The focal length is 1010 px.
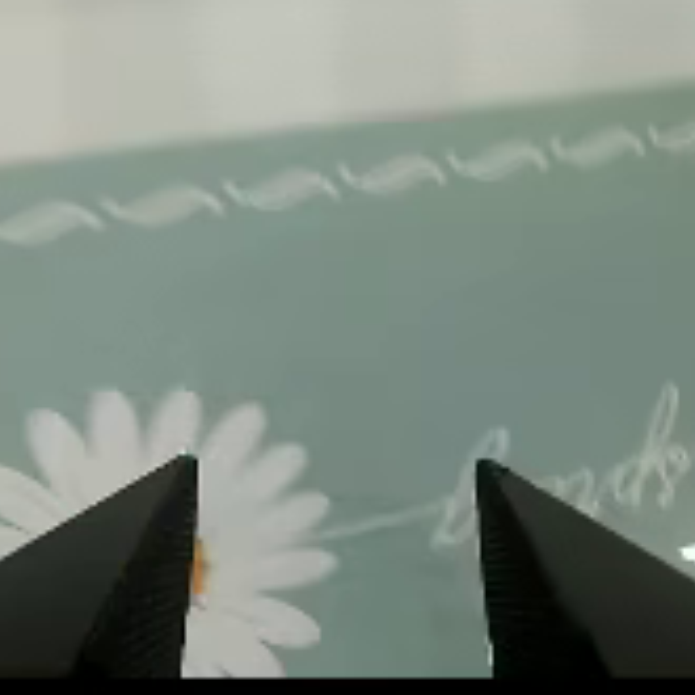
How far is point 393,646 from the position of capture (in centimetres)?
33.9

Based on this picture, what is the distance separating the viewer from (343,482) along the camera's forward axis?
1.062ft

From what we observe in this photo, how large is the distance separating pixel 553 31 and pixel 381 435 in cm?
13.9

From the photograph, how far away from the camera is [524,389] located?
0.336 m

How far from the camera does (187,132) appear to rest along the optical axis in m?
0.293

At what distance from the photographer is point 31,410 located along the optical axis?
293 millimetres

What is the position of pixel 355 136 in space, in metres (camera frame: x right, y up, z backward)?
(0.003, 0.064, -0.306)

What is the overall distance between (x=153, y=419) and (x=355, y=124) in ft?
0.353

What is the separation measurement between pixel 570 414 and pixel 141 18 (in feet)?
0.610

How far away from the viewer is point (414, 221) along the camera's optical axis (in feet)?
1.037

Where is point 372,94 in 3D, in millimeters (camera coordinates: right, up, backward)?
(8, 77, -305)

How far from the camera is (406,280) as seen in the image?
0.318 metres

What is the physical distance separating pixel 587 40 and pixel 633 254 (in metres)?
0.072

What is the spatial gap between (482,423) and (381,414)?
0.035 metres

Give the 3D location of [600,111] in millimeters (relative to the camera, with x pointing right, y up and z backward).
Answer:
(82, 76, -326)

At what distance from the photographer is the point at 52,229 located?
0.287 m

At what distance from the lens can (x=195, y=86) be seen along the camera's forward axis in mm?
291

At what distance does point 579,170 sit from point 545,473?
4.02 inches
